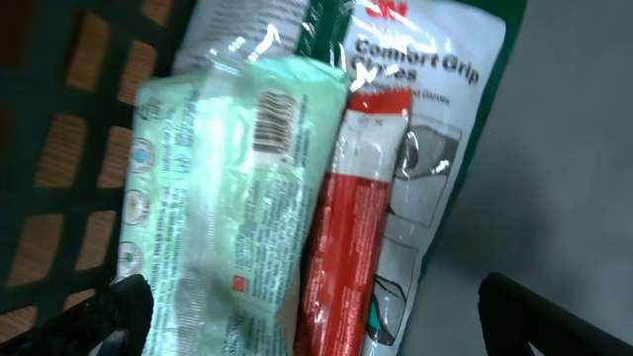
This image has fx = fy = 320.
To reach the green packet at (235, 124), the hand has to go left.
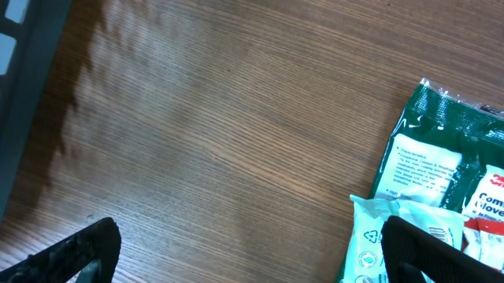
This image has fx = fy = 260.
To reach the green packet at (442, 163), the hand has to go right.
